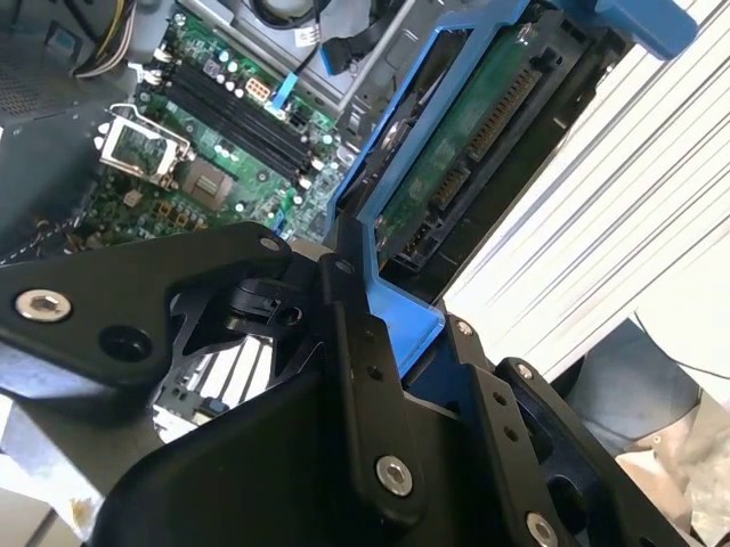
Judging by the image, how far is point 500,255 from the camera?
47.7 cm

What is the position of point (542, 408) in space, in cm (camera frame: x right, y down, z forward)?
(4.3, 3.2, 10.7)

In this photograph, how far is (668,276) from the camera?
1.593 ft

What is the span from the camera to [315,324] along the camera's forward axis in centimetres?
9.7

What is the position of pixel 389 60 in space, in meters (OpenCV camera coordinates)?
(0.021, -0.178, 0.378)

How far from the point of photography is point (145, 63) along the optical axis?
1.262 feet

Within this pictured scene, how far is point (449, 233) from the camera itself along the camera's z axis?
13.9cm

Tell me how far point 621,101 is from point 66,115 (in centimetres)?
45.7

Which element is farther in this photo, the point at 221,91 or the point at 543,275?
the point at 543,275

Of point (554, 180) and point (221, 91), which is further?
point (554, 180)

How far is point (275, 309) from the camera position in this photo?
4.21 inches

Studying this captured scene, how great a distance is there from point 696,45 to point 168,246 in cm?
46.9

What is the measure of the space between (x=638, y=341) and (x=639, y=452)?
7.85 inches

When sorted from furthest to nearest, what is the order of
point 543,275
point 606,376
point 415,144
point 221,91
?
point 606,376 > point 543,275 > point 221,91 > point 415,144

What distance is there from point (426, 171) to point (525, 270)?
1.229 feet

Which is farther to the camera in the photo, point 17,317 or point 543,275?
point 543,275

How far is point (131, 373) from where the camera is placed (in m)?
0.06

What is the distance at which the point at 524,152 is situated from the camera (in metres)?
0.13

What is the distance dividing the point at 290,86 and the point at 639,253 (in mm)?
390

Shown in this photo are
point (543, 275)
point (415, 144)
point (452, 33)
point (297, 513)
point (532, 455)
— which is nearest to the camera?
point (297, 513)

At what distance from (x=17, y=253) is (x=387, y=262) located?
15.10 inches

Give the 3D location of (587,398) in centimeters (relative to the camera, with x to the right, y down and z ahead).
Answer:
(44.5, 25.0, 89.0)

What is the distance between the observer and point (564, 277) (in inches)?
19.17
